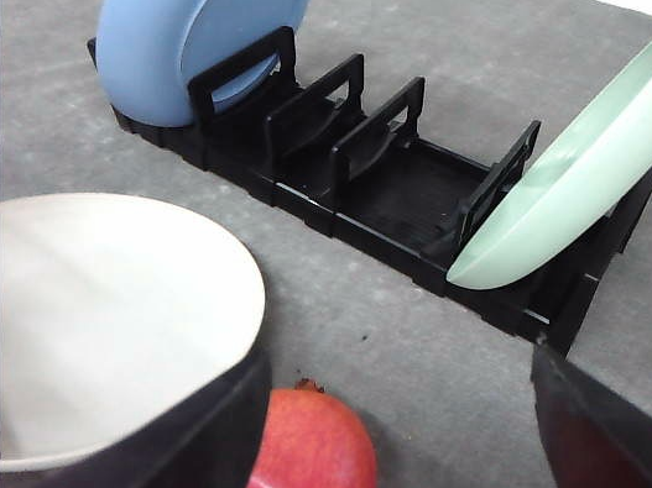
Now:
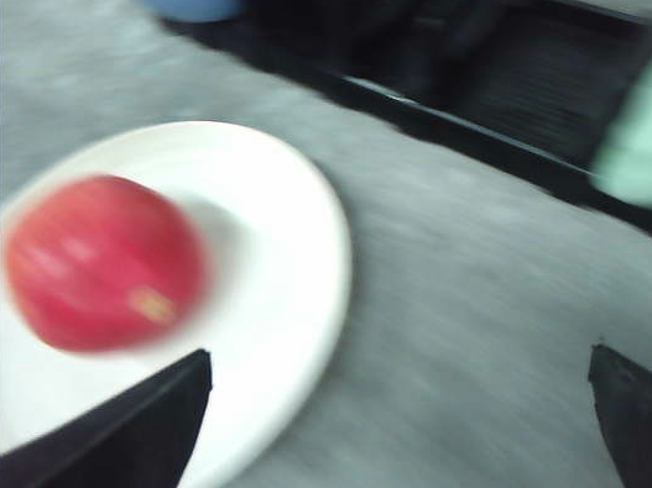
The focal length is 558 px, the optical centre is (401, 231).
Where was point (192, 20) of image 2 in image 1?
[148, 123]
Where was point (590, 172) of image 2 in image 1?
[444, 269]
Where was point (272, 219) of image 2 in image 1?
[194, 282]
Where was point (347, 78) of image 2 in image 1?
[271, 182]
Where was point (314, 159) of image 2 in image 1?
[240, 240]
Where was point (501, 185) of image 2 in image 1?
[380, 273]
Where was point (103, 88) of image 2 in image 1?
[60, 166]
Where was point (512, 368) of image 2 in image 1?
[371, 407]
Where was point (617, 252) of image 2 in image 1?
[458, 328]
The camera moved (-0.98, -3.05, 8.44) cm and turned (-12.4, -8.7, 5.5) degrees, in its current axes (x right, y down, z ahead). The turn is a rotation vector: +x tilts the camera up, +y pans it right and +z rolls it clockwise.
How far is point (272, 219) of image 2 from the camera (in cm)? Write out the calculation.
Same point in image 1: (194, 282)
Lens distortion: small
With the camera's turn undone = (194, 282) rotated by (12.4, 8.7, -5.5) degrees = (286, 176)
Shift in y = 176 − 219 = -43 px
Pixels from centre = 176 − 231 = -55 px
Depth = (focal length × move down − pixels from centre × move ahead) / shift = (558 × (-3.05) − (-55) × 8.44) / (-43) = (-1701.9 − (-464.2)) / (-43) = -1237.7 / (-43) = 28.8 cm
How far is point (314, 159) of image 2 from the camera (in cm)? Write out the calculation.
Same point in image 1: (240, 240)
Lens distortion: small
With the camera's turn undone = (240, 240) rotated by (12.4, 8.7, -5.5) degrees = (323, 131)
Shift in y = 131 − 159 = -28 px
Pixels from centre = 131 − 231 = -100 px
Depth = (focal length × move down − pixels from centre × move ahead) / shift = (558 × (-3.05) − (-100) × 8.44) / (-28) = (-1701.9 − (-844)) / (-28) = -857.9 / (-28) = 30.6 cm
